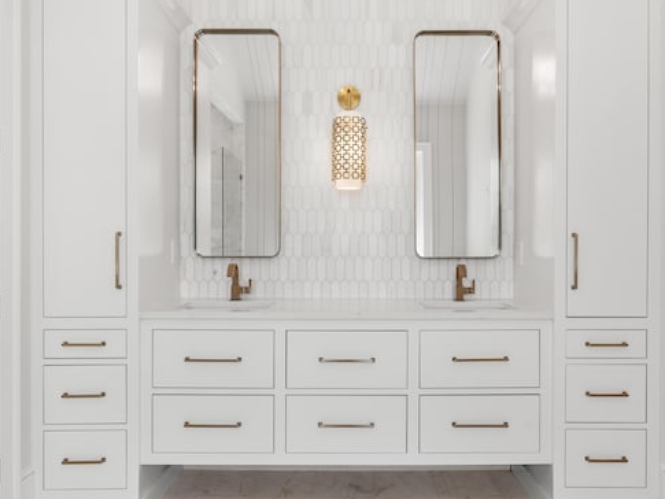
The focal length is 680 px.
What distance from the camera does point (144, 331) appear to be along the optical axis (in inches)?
118

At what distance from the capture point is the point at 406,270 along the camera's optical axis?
3.68 m

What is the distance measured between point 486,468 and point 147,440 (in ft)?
5.94

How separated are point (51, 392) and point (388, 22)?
2.50m

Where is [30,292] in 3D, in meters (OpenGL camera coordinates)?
(-1.29, -0.19, -2.95)

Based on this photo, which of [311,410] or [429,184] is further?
[429,184]

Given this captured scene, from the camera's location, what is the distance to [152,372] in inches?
117

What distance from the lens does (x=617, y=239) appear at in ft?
9.50

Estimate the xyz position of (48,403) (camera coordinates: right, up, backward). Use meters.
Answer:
(-1.21, -0.66, -2.94)

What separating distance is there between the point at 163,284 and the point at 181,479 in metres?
1.05

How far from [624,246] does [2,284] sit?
258 cm

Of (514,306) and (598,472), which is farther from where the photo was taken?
(514,306)

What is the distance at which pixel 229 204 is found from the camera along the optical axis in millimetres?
3681

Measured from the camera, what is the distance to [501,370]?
295cm

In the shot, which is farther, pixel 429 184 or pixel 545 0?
pixel 429 184

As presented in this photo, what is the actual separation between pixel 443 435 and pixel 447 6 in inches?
89.5

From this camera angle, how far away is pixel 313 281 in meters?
3.69

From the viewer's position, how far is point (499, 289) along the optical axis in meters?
3.65

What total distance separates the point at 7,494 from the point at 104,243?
1.07 metres

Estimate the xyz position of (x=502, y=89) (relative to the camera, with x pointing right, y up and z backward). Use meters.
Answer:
(0.92, 0.86, -3.63)

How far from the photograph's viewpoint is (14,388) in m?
2.76
